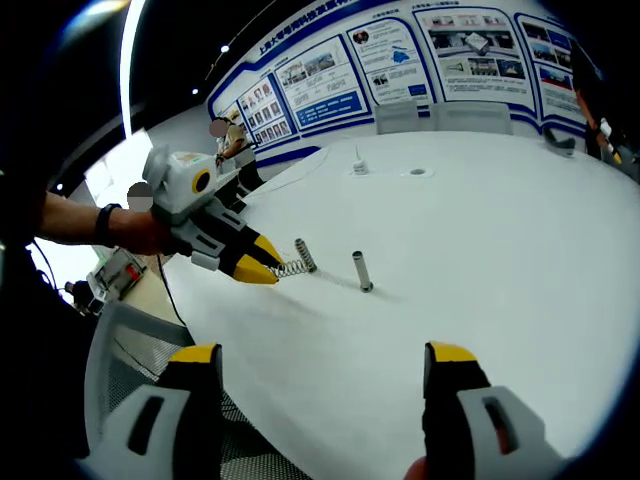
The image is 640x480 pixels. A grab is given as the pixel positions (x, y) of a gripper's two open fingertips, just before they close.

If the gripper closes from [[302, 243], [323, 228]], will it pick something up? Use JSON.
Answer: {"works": false, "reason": "misses"}

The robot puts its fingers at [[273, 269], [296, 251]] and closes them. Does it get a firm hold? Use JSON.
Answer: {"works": false, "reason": "misses"}

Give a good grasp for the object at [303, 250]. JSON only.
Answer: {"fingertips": [[297, 268], [314, 245]]}

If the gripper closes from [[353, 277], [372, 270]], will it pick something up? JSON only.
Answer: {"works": true}

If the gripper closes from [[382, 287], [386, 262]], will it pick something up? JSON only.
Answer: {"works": false, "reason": "misses"}

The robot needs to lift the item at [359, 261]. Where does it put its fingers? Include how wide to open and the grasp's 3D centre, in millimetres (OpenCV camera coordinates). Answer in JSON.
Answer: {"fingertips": [[347, 272], [379, 274]], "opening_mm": 41, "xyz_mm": [47, 31, 247]}

